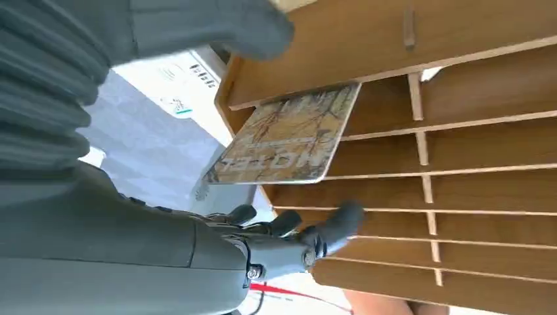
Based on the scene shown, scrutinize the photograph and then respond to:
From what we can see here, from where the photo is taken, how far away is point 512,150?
0.398 ft

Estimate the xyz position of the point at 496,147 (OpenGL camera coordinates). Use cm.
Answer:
(9.7, 0.5, -12.5)

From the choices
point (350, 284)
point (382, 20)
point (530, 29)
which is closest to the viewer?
point (530, 29)

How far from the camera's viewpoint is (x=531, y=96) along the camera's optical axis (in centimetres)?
10.8

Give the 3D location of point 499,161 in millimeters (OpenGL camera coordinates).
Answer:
(95, -1, -121)

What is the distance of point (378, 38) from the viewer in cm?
12.7

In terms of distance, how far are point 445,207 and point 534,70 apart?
70mm

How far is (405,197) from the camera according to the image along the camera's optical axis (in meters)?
0.157

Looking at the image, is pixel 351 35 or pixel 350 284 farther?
pixel 350 284

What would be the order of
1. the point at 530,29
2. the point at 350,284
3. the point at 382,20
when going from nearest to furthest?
the point at 530,29 < the point at 382,20 < the point at 350,284

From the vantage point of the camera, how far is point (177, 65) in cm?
19.3

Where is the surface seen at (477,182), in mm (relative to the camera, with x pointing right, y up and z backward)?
(102, -12, -145)

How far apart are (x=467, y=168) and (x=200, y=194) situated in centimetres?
135.3

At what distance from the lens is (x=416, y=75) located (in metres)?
0.113

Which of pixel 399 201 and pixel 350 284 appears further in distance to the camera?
pixel 350 284

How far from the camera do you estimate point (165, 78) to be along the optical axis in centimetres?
20.8

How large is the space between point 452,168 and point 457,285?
0.333 feet

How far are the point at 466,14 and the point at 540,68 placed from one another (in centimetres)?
3.7

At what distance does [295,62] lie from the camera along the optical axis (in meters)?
0.149

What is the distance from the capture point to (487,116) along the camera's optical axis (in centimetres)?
11.2

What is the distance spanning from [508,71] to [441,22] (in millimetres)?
36

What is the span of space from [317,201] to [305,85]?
7.9cm
